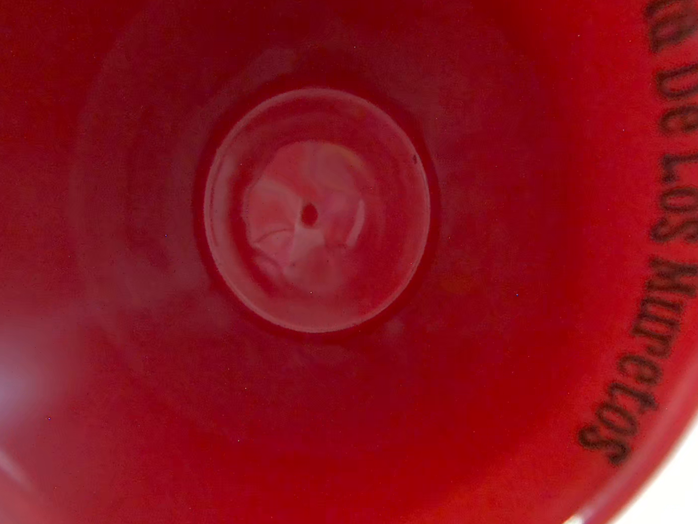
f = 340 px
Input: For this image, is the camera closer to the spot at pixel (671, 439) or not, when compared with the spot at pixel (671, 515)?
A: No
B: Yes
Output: B
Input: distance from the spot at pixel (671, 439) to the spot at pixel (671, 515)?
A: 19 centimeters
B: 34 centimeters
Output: B
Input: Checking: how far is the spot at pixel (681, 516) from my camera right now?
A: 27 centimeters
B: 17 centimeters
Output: A
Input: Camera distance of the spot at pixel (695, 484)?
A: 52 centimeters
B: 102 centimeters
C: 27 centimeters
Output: C
